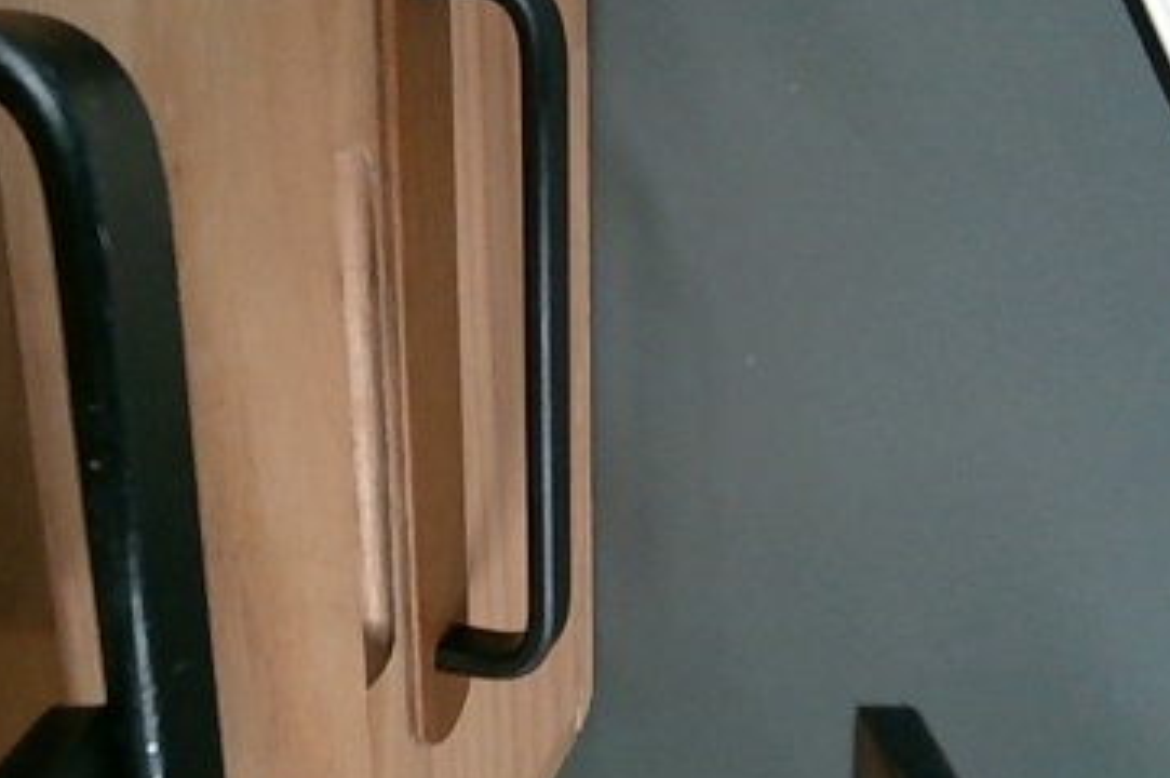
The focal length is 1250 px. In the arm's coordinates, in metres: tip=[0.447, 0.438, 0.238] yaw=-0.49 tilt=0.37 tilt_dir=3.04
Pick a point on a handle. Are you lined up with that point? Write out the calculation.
Handle: at (487, 656)
Spot straight below the gripper: (802, 265)
Offset right in the image: about -0.052 m
Offset up in the image: about -0.070 m
Image right, in the arm's axes = (cos(yaw), sin(yaw)) = (cos(-0.49), sin(-0.49)) = (0.882, -0.471)
Image up, in the arm's axes = (-sin(yaw), cos(yaw)) = (0.471, 0.882)
Move = offset right * image right + offset up * image up = -0.052 * (0.882, -0.471) + (-0.070) * (0.471, 0.882) = (-0.079, -0.037) m
Target = tip + move = (0.447, 0.438) + (-0.079, -0.037) = (0.368, 0.401) m
Distance to move = sqrt((-0.079)^2 + (-0.037)^2) = 0.087 m
Lined up (within 0.02 m)? 0.087 >= 0.02, so no
